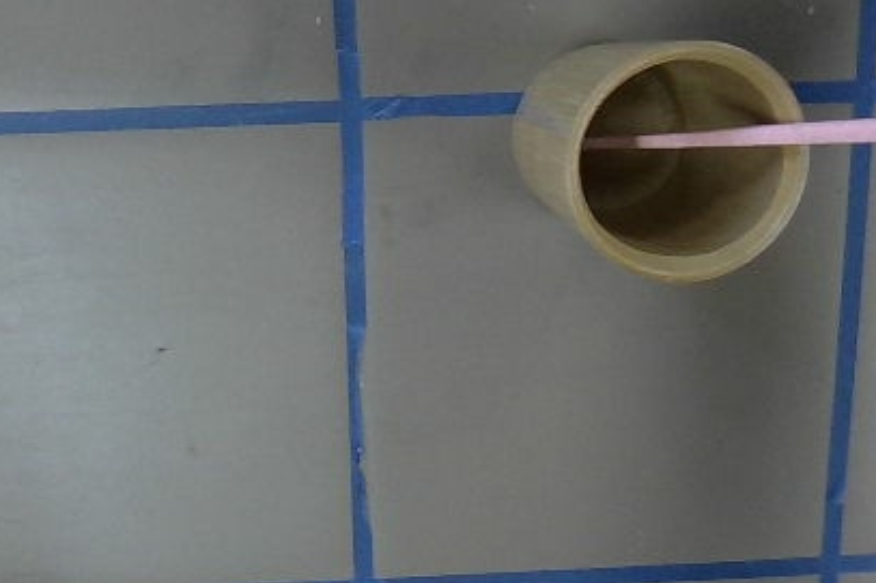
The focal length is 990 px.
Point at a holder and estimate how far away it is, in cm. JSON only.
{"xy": [659, 222], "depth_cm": 41.8}
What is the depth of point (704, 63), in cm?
37.3
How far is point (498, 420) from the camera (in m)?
0.49
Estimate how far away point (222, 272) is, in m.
0.47
